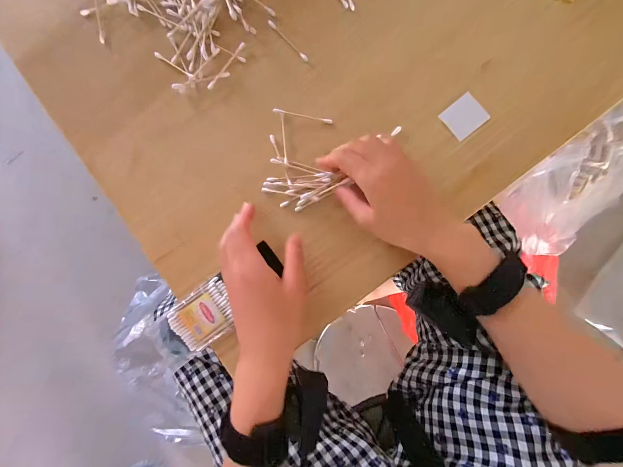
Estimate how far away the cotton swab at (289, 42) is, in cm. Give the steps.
Opposite edges: (268, 20), (308, 62)
True span ~ 7.1 cm
Apparent span = sqrt((308 - 268)**2 + (62 - 20)**2) = 58 px
Focal length ~ 270 px
Distance = focal length * true span / apparent span = 270 * 7.1 / 58 = 33.1 cm
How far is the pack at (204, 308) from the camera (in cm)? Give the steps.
Opposite edges: (169, 328), (225, 287)
True span ~ 8.5 cm
Apparent span = sqrt((225 - 169)**2 + (328 - 287)**2) = 69 px
Distance = focal length * true span / apparent span = 270 * 8.5 / 69 = 33.3 cm
